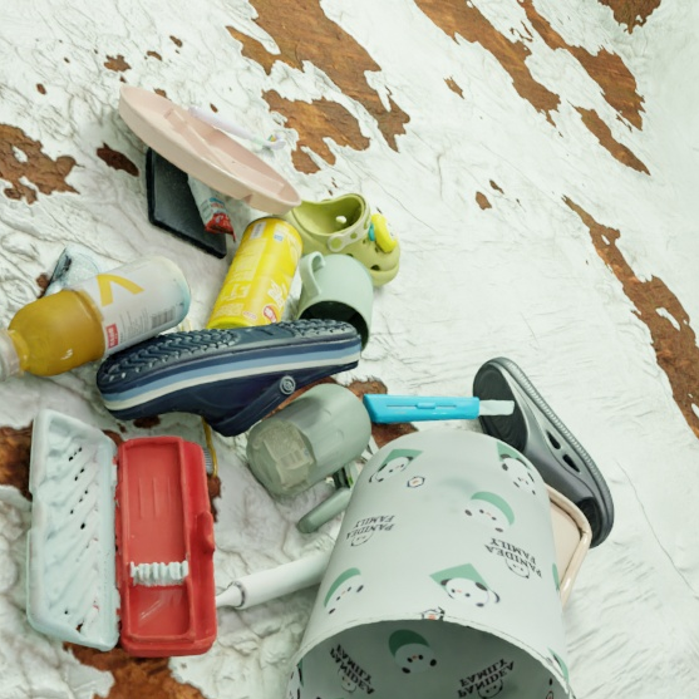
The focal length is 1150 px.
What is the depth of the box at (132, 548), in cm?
91.0
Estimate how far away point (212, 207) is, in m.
1.232
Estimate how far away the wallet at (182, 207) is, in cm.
125.5
